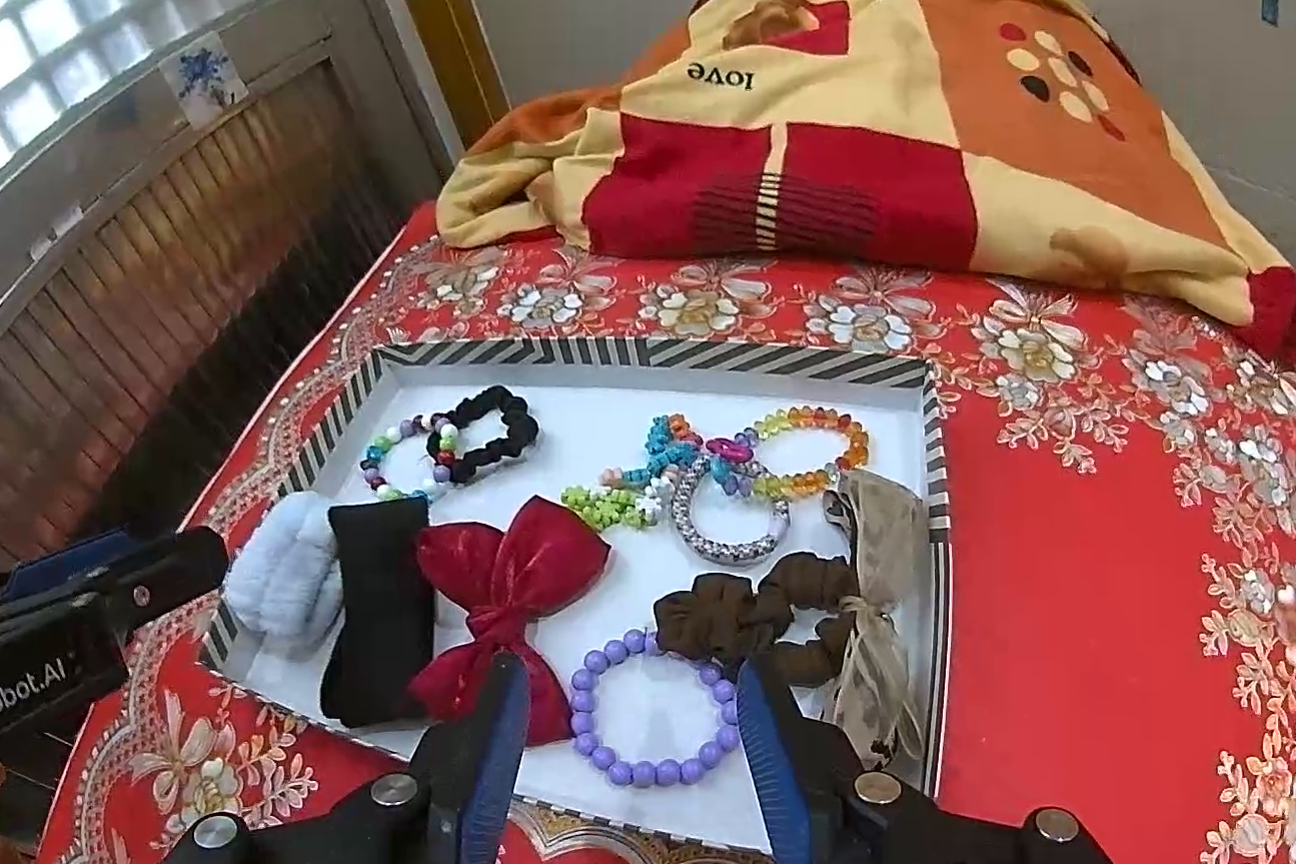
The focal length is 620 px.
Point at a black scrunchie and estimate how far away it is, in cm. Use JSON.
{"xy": [519, 424], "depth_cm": 33.0}
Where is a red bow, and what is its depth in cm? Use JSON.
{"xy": [530, 570], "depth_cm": 26.7}
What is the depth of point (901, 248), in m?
0.350
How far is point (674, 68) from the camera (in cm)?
41.2
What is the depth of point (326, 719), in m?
0.262
